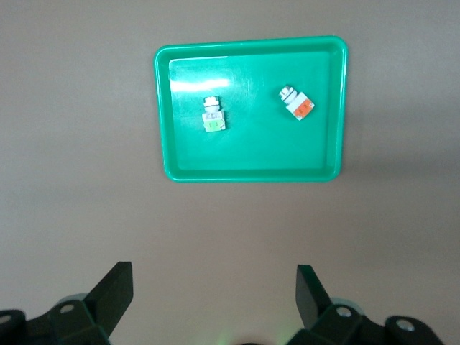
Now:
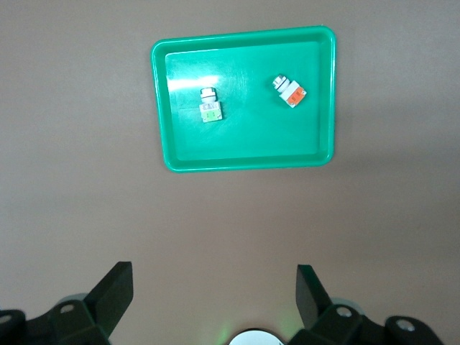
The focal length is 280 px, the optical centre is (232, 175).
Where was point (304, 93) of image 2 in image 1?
[312, 105]
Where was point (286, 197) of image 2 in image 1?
[289, 212]
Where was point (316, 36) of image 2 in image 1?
[327, 46]
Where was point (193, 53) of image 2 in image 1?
[198, 60]
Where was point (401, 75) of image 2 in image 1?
[416, 89]
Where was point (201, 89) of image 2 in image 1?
[205, 98]
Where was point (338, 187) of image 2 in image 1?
[345, 204]
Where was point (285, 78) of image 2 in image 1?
[293, 89]
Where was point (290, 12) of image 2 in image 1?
[301, 20]
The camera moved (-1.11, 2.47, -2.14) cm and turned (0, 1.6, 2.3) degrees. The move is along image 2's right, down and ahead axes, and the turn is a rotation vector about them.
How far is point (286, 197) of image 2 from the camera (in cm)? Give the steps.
Same point in image 1: (289, 212)
Lens distortion: small
Corrected for the turn = (289, 212) rotated by (0, -1.6, -2.3) degrees = (282, 210)
Disparity in y = 210 - 197 = 13 px
Pixels from centre = 210 - 175 = 35 px
Depth = (focal length * move down - pixels from centre * move ahead) / disparity = (280 * 2.47 - 35 * (-2.14)) / 13 = (691.6 - (-74.9)) / 13 = 766.5 / 13 = 59.0 cm
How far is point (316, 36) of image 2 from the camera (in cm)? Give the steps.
Same point in image 1: (327, 46)
Lens distortion: small
Corrected for the turn = (327, 46) rotated by (0, -1.6, -2.3) degrees = (313, 44)
Disparity in y = 44 - 36 = 8 px, too small to triangulate
Depth by eye ≈ 49.7 cm
